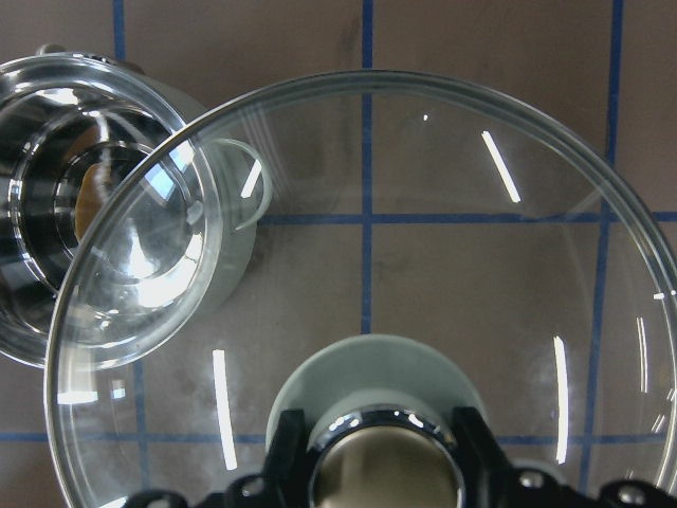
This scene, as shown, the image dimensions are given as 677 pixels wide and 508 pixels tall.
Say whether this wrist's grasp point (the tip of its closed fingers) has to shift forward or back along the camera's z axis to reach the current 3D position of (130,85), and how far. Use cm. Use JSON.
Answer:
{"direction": "forward", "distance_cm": 19.4}

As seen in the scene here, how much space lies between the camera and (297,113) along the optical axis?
154mm

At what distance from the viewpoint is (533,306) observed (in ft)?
1.627

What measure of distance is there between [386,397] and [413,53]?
16.06 inches

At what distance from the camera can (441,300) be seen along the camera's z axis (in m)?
0.497

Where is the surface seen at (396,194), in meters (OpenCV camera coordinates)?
(0.040, -0.044, 0.381)

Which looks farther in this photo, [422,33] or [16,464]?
[16,464]

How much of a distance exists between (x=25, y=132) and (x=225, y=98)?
0.175m

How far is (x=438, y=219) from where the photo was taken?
48.2 centimetres

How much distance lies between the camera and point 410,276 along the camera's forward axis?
0.491 metres

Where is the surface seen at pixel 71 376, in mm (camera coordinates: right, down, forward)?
(-80, 37, 142)

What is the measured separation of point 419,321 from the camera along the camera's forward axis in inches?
19.66

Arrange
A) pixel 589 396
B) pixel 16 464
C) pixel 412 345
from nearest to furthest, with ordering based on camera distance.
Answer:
pixel 412 345
pixel 589 396
pixel 16 464

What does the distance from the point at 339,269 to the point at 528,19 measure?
29.8 centimetres

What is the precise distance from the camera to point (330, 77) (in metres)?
0.137

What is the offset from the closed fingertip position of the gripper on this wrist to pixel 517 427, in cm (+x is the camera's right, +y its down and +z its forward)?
(17.1, 12.5, 35.4)

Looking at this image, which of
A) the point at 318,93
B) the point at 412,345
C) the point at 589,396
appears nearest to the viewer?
the point at 412,345

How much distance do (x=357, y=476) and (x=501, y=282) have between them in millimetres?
403

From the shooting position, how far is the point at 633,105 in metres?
0.469

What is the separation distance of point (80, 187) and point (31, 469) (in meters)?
0.330

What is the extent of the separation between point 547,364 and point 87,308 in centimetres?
46.6

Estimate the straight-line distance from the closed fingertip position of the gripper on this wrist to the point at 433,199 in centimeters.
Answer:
25.3

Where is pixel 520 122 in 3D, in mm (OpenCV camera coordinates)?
(47, -35, 131)

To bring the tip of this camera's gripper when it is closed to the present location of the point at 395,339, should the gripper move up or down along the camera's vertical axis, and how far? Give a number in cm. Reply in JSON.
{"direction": "up", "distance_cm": 3.9}

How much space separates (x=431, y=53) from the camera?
1.537ft

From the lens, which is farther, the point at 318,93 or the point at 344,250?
the point at 344,250

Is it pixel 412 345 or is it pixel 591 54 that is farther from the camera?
pixel 591 54
